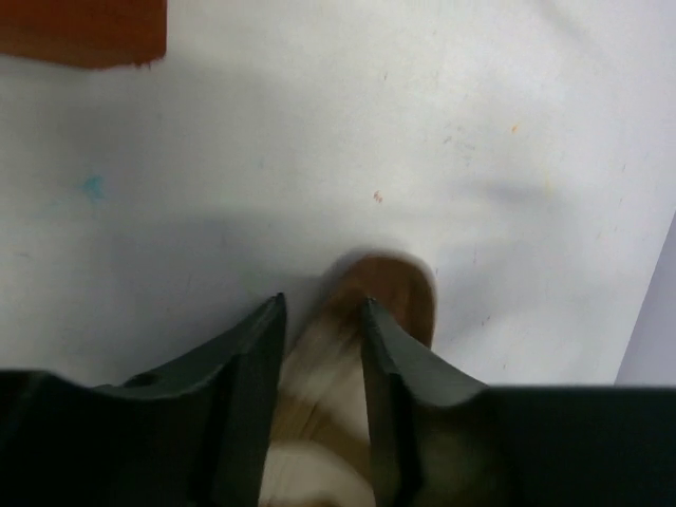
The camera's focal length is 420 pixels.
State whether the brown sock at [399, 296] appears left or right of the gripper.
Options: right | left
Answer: right
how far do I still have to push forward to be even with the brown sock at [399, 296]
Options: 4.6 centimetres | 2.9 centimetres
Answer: 2.9 centimetres
